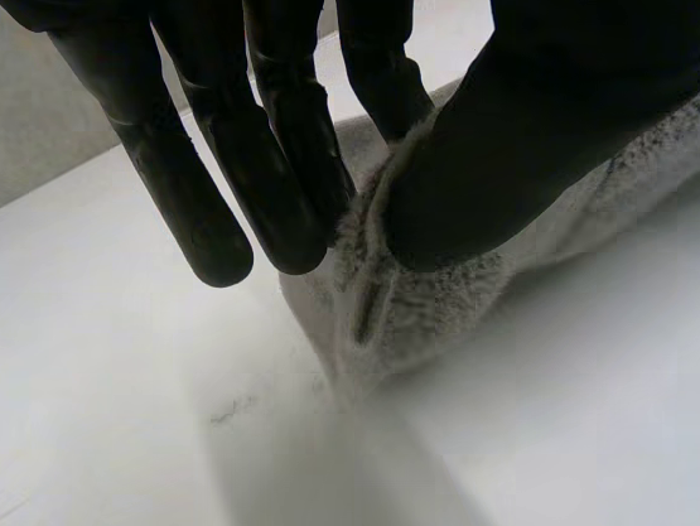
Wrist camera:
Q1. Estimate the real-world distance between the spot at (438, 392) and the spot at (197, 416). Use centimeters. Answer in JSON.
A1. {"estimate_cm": 13.9}

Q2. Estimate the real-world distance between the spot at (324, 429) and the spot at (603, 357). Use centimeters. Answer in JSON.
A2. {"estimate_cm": 13.6}

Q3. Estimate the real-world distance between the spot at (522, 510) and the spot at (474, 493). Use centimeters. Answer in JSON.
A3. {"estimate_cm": 1.9}

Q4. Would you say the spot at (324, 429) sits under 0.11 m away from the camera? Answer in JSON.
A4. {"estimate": false}

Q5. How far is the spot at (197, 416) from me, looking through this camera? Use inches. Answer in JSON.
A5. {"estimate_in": 11.0}

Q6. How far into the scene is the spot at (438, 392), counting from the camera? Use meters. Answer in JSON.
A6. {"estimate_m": 0.237}

